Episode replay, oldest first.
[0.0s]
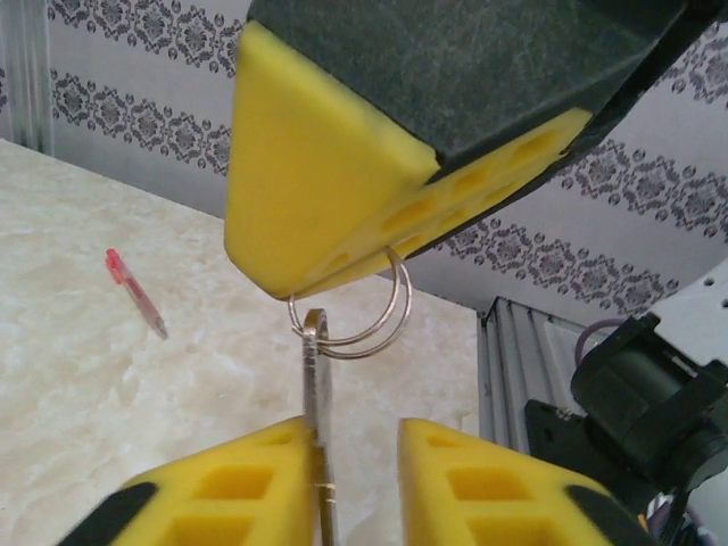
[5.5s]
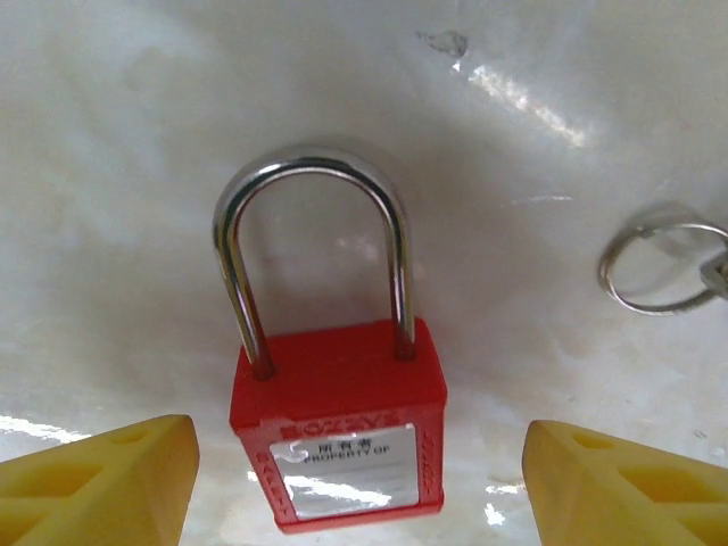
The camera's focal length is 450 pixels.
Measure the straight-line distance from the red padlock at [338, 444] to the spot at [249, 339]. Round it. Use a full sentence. Taking depth into account, the red padlock at [338, 444] and the spot at [249, 339] are 1 in apart.
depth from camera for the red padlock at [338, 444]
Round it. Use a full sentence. The red padlock at [338, 444] has a depth from the camera of 3 in.
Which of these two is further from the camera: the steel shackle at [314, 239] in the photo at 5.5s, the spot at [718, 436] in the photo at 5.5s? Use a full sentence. Of the pair the steel shackle at [314, 239] in the photo at 5.5s and the spot at [718, 436] in the photo at 5.5s, the one farther out is the spot at [718, 436] in the photo at 5.5s.
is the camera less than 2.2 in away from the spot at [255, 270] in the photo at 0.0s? no
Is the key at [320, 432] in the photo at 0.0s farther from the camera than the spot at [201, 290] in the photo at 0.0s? no
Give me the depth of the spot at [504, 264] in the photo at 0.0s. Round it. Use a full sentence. The spot at [504, 264] in the photo at 0.0s appears at a camera distance of 24 in.
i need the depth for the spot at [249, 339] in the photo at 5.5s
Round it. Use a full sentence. The range from the camera to the spot at [249, 339] in the photo at 5.5s is 3 in.
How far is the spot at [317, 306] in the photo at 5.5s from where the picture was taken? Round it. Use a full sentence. The spot at [317, 306] in the photo at 5.5s has a depth from the camera of 4 in.
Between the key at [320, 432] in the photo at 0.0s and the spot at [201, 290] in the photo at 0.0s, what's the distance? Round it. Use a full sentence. The distance separating the key at [320, 432] in the photo at 0.0s and the spot at [201, 290] in the photo at 0.0s is roughly 16 in.
